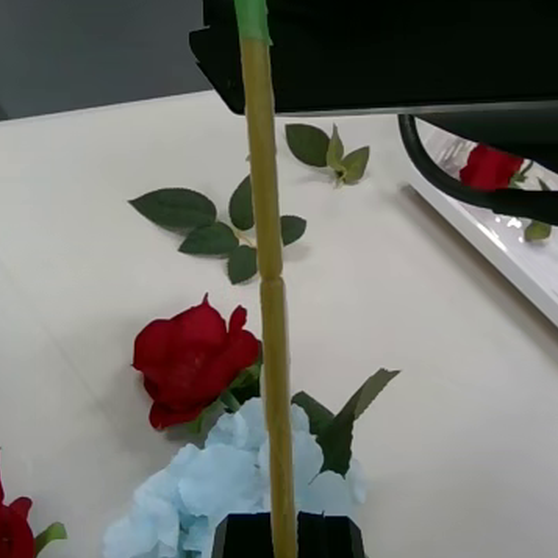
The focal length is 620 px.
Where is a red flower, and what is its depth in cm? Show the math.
Location: (193, 360)
Endpoints: (144, 383), (251, 334)
Span in pixels = sqrt((251 - 144)^2 + (383 - 334)^2) = 118 px
Actual span ≈ 8.0 cm
Distance from the camera = focal length * actual span / span in pixels = 620 * 8.0 / 118 = 42.0 cm
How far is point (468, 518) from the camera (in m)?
0.458
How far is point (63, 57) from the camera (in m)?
1.973
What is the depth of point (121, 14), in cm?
230.9
